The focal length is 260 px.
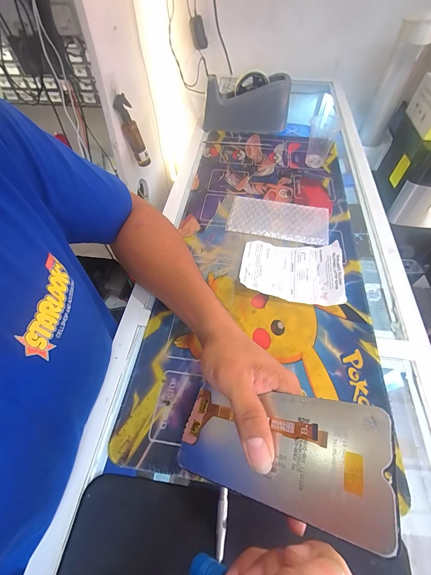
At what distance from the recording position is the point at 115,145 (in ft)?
2.137

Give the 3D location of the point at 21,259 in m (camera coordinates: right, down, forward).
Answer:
(-0.149, -0.022, 0.197)

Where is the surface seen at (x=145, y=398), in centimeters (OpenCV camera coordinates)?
(-8.1, 12.8, 29.6)

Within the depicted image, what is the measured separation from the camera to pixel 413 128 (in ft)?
2.470

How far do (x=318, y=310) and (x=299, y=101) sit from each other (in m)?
0.841

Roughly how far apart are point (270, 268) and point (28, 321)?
0.306 m

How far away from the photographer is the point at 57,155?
0.259 meters

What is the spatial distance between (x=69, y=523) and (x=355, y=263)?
0.469 metres

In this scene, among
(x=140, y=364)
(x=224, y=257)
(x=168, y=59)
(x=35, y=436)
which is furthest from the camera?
(x=168, y=59)

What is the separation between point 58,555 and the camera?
229mm

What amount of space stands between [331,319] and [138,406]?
271 mm

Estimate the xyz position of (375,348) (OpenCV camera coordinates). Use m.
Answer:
(0.203, 0.078, 0.327)

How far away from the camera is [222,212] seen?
47.4cm

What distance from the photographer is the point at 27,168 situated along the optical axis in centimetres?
22.5

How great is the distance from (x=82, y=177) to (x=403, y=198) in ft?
2.923

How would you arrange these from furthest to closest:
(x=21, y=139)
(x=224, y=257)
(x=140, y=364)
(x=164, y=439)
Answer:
1. (x=224, y=257)
2. (x=140, y=364)
3. (x=164, y=439)
4. (x=21, y=139)

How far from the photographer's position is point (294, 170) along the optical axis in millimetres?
541

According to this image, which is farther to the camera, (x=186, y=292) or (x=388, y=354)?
(x=388, y=354)

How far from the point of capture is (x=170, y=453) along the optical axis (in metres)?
0.267

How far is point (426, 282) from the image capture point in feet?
3.761

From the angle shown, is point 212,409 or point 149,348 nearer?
point 212,409

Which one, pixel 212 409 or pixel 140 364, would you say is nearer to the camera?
pixel 212 409

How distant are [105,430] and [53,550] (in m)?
0.097
